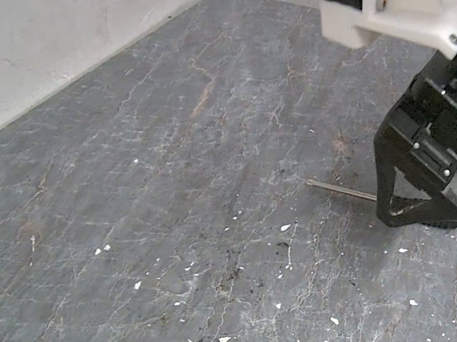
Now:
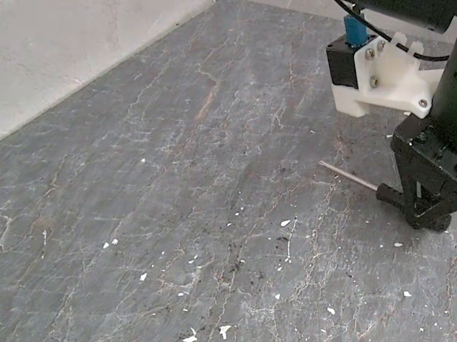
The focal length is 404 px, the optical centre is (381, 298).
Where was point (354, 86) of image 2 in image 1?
moved
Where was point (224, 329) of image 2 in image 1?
[223, 340]
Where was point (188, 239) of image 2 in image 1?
[184, 244]
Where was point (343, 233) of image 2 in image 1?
[345, 238]
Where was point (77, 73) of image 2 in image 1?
[65, 68]
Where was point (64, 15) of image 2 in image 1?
[51, 7]
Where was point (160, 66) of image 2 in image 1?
[152, 61]
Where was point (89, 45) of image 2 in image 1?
[77, 39]
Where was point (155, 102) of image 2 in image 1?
[148, 99]
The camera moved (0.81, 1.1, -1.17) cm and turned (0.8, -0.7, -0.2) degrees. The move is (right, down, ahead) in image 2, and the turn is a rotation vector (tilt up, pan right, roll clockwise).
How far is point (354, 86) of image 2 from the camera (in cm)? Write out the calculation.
In image 1: it moved, so can't triangulate
Estimated depth ≈ 30.8 cm
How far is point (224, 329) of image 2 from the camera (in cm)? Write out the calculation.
In image 1: (223, 340)
Lens distortion: small
Corrected for the turn = (223, 340) rotated by (-0.8, 0.7, 0.2) degrees = (228, 345)
Disparity in y = 345 − 329 = 16 px
Pixels from centre = 345 − 298 = 47 px
Depth = (focal length × move down − pixels from centre × move ahead) / disparity = (404 × 1.1 − 47 × (-1.17)) / 16 = (444.4 − (-54.99)) / 16 = 499.39 / 16 = 31.2 cm
